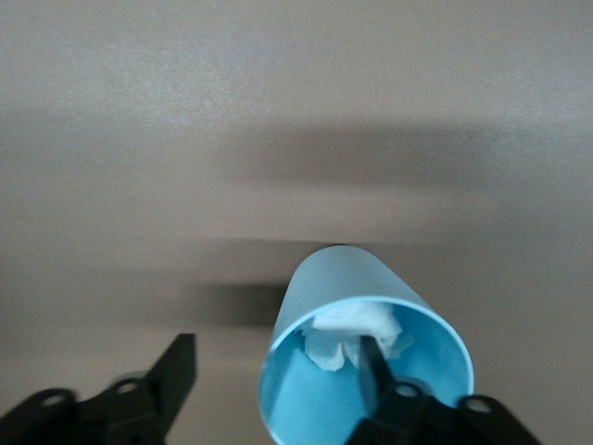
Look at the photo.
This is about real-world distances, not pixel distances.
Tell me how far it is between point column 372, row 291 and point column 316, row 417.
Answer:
~6.5 cm
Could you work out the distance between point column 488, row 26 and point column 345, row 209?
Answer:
~11.1 cm
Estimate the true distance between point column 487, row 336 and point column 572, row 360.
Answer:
~5.9 cm
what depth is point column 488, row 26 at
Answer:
~16.9 cm
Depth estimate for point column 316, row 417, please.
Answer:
~15.0 cm
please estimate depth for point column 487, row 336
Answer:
~21.7 cm
